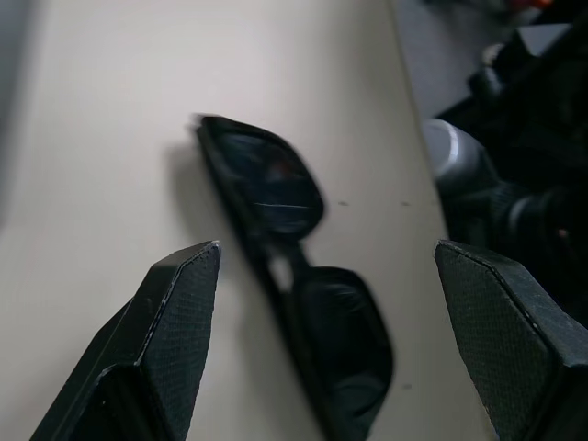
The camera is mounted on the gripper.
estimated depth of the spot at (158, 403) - 6cm
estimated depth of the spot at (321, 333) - 14cm
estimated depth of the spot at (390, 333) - 16cm
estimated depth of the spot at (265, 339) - 14cm
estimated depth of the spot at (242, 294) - 15cm
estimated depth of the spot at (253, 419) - 13cm
